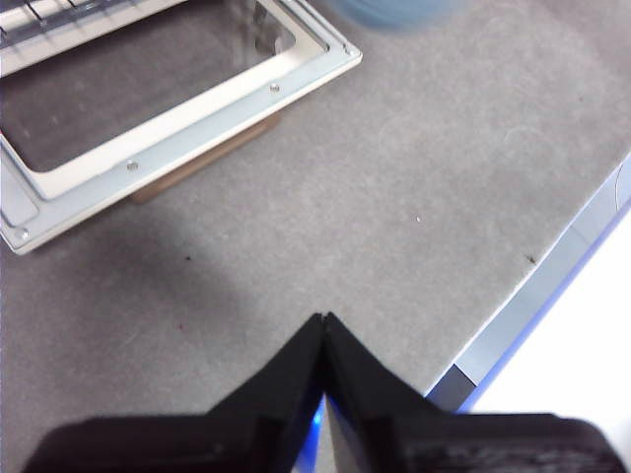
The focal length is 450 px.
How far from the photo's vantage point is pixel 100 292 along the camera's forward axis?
30.2 centimetres

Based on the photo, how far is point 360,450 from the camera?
2.97 inches

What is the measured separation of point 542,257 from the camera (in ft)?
1.23

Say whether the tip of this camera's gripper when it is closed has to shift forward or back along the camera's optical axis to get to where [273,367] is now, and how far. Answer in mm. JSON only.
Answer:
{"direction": "back", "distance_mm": 27}

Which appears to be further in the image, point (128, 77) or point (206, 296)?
point (128, 77)

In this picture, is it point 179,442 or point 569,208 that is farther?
point 569,208

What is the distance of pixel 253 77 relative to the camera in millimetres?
345

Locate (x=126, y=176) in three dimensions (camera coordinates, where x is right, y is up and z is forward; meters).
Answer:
(-0.126, 0.039, 0.290)

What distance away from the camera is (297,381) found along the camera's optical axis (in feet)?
0.30

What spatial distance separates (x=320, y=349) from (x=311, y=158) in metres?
0.28

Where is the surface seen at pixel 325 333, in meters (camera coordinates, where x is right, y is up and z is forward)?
(0.001, -0.025, 0.114)

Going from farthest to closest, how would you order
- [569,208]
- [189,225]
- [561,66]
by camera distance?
[561,66]
[569,208]
[189,225]

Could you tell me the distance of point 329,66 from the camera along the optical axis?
0.36m

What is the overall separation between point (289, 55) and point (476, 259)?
224 mm

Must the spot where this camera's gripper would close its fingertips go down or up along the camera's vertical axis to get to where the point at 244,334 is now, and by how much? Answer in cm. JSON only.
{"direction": "down", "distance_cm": 3.8}

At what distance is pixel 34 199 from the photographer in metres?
0.27

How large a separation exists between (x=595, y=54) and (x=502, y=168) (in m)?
0.22

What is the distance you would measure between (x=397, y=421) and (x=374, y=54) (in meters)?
0.43

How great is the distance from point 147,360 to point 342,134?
23.7 cm

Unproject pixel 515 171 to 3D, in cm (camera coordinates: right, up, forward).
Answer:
(17.5, 5.9, 40.9)

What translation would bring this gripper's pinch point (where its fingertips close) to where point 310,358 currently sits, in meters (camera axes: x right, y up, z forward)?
(-0.004, 0.002, -0.022)

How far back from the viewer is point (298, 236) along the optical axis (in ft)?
1.13

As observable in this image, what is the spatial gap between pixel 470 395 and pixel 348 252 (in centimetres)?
13.5

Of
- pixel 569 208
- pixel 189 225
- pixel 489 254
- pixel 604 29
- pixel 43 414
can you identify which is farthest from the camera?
pixel 604 29

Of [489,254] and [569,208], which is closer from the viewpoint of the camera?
[489,254]

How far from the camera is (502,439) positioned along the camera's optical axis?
0.174 feet

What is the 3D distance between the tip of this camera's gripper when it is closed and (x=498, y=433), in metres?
0.07
